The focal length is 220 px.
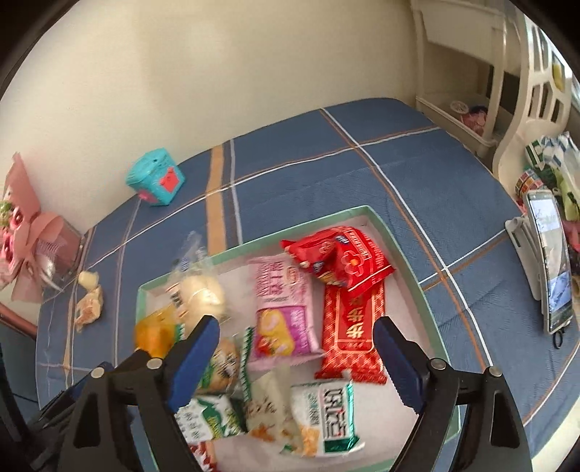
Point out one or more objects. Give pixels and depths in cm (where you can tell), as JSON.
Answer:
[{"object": "clear case", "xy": [67, 245]}, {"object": "stand", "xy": [527, 256]}, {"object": "red packet", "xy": [336, 257], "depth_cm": 16.4}, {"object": "teal toy box", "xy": [156, 178], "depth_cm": 30.9}, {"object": "green-rimmed white box", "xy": [397, 256], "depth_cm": 18.9}, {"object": "wrapped cake", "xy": [88, 305]}]

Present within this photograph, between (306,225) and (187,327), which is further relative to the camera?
(306,225)

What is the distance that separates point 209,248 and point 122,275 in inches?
7.41

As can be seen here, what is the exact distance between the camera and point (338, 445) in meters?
0.12

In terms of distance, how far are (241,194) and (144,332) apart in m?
0.22

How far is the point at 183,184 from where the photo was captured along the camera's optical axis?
370 millimetres

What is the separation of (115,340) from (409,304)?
0.39m

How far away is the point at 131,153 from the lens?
0.35m

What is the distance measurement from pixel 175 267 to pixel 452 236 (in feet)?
0.97

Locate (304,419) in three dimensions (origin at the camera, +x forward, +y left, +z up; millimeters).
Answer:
(135, -8, -122)

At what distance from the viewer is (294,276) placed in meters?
0.19

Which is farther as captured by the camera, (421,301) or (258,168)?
(258,168)

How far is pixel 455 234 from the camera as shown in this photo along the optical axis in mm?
205

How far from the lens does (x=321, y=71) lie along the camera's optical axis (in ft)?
1.08

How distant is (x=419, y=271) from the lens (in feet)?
0.65

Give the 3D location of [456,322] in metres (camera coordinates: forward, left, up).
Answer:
(0.164, -0.153, -0.063)

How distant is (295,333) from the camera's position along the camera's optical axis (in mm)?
162
